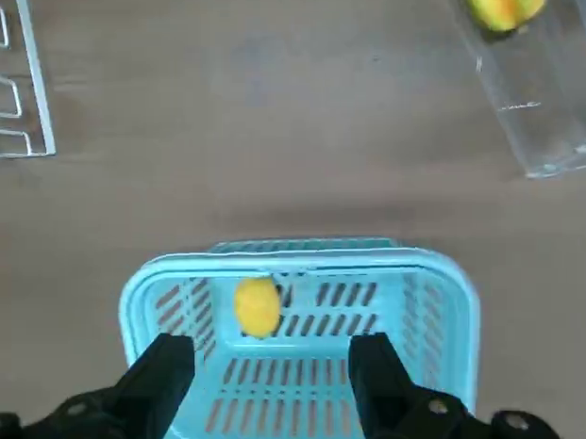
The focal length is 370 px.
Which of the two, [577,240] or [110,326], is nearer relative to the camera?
[577,240]

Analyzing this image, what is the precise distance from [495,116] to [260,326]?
38.7cm

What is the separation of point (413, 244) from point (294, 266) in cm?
22.7

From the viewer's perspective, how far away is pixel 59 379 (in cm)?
58.2

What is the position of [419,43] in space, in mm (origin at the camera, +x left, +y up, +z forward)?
(-148, 206, 426)

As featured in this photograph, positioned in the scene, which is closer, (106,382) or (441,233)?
(441,233)

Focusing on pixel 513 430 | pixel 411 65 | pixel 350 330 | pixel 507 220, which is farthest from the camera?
pixel 350 330

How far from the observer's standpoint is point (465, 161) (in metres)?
0.449

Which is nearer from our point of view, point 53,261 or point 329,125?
point 329,125

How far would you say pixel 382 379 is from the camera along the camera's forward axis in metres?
0.104

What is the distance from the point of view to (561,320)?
481mm

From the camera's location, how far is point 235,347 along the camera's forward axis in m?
0.529

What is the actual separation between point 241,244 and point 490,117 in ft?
1.128

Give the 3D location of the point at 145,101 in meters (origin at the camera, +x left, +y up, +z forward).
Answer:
(0.189, 0.152, 0.473)

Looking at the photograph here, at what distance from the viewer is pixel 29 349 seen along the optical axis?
575 millimetres

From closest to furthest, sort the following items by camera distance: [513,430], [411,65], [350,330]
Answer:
[513,430]
[411,65]
[350,330]

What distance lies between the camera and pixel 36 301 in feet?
1.820

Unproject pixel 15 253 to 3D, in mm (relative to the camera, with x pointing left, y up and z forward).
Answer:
(411, -51, 540)

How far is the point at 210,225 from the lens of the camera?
501 mm

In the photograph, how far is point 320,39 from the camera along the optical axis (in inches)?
17.16

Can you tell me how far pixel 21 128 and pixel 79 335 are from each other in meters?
0.313

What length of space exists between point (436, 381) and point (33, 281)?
0.572 m

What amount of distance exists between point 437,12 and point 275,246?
0.331 m
